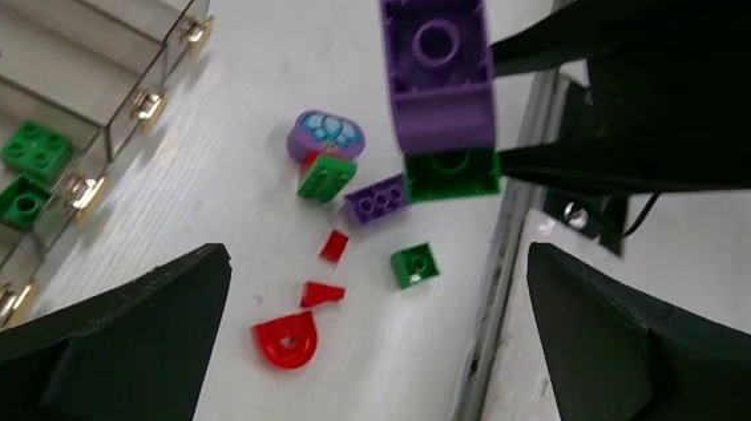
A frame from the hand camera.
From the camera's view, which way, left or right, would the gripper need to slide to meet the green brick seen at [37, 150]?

Left

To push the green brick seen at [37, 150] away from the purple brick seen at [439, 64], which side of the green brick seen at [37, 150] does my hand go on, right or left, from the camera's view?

Right

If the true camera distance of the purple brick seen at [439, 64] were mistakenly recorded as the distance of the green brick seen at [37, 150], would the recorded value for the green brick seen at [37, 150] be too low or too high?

Too low

